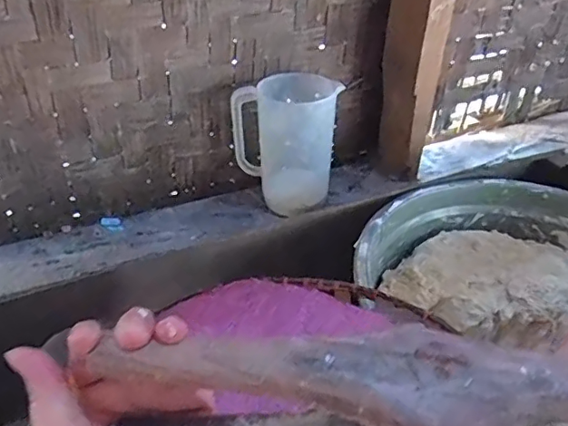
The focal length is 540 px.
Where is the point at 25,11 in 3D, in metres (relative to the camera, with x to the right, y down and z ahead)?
(-0.280, -0.219, 0.584)

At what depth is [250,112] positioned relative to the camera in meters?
0.76

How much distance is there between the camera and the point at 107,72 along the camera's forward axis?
0.67 m

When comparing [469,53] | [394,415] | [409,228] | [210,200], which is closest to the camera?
[394,415]

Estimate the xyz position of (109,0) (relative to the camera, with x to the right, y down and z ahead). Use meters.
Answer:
(-0.198, -0.242, 0.612)

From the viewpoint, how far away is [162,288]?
597 mm

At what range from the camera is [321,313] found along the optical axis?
0.49 meters

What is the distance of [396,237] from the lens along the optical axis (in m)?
0.71

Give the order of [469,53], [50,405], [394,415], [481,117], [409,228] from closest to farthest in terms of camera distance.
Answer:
[394,415] → [50,405] → [409,228] → [469,53] → [481,117]

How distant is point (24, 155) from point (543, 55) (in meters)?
0.93

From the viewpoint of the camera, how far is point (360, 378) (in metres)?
0.25

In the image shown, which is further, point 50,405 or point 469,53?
point 469,53

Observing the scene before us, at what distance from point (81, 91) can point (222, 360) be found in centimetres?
51.5

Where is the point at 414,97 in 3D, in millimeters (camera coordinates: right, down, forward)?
(196, -174, 813)

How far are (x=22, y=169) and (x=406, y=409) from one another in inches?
24.26

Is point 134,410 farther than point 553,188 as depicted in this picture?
No

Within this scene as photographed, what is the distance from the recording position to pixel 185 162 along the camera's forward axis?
0.81 meters

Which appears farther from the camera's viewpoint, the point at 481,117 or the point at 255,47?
the point at 481,117

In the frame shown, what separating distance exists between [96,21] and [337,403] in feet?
1.77

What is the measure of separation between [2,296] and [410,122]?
62.7 cm

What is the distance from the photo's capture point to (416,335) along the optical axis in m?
0.27

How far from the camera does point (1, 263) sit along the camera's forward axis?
714 mm

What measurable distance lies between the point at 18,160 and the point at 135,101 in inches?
6.48
